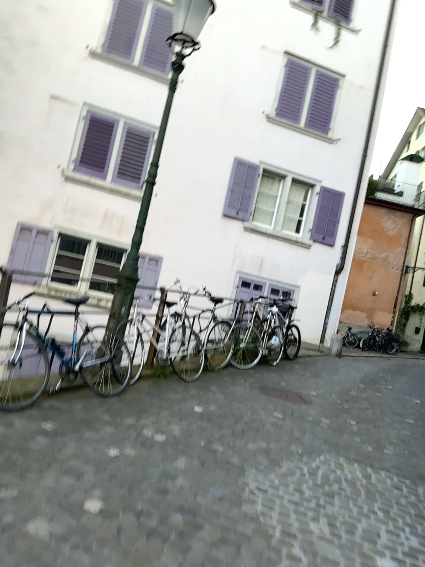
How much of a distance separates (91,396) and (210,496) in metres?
1.69

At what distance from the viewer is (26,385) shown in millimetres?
3705

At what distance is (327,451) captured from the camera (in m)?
3.89

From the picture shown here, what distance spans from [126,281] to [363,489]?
287 centimetres

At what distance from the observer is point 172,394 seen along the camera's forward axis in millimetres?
4613

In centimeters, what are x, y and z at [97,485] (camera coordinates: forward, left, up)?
(252, 61, -110)

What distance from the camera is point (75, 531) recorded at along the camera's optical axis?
208cm

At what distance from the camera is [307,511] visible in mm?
2752

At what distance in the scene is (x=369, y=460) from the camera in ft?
12.9

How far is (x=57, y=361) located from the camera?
391 centimetres

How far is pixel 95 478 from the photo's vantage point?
259 cm

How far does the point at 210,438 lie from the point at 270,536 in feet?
4.09

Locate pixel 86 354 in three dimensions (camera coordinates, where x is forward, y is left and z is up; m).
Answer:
(4.09, 1.08, -0.66)

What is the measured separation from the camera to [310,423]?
4.62 meters

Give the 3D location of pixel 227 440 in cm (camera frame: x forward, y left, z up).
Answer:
(365, -12, -126)
